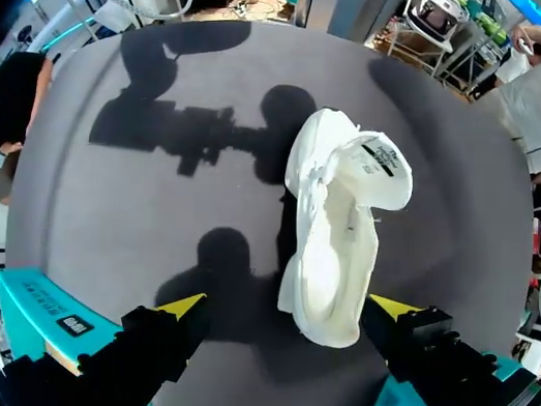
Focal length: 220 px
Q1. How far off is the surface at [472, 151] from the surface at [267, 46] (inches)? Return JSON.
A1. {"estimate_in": 19.5}

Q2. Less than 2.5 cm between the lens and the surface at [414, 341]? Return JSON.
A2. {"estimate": false}

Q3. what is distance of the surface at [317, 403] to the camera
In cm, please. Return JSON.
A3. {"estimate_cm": 24.0}

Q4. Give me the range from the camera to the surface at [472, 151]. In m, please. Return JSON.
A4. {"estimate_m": 0.327}

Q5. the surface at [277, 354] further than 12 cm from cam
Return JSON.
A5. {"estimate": true}

